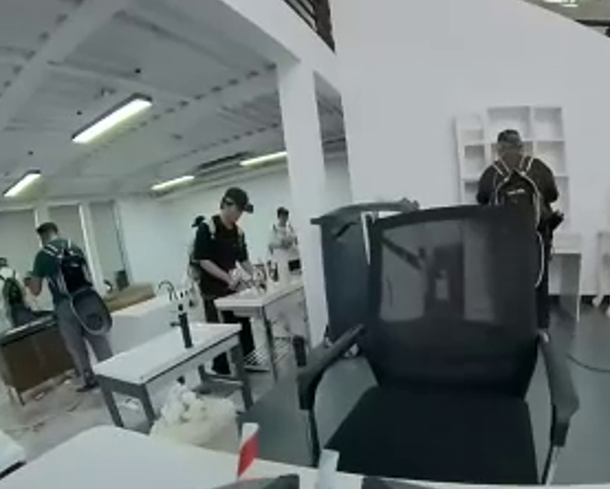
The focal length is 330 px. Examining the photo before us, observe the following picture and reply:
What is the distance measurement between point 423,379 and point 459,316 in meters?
0.207

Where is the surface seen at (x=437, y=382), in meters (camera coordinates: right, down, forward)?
(0.361, 0.367, 0.807)

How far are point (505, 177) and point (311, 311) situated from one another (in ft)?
6.595

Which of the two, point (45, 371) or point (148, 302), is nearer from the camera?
point (45, 371)

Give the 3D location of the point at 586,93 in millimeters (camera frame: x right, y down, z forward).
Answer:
(2635, -1597, 2552)

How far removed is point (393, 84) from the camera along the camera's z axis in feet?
11.075

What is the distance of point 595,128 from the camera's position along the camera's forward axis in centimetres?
255.1

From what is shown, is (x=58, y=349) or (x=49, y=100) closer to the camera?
(x=49, y=100)

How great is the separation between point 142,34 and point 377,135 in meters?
2.377

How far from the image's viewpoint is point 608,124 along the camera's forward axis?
2.496 m

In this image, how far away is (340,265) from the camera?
2.396 meters

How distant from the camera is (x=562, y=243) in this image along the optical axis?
245.6 cm

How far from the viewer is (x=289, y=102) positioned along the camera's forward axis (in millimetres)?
2951

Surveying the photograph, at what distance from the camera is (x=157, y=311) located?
4.136m

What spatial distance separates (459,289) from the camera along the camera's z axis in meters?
0.808

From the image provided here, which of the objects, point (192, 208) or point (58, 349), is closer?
point (58, 349)

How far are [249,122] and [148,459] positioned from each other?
17.004 ft

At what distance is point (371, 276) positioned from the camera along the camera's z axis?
0.985 m

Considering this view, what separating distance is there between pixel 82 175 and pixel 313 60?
4734 mm

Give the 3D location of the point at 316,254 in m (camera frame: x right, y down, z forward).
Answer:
(0.097, 0.085, 2.979)

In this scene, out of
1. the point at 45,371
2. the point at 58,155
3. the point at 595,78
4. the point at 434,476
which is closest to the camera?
the point at 434,476

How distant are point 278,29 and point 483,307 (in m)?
2.617

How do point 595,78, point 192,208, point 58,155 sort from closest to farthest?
1. point 595,78
2. point 58,155
3. point 192,208
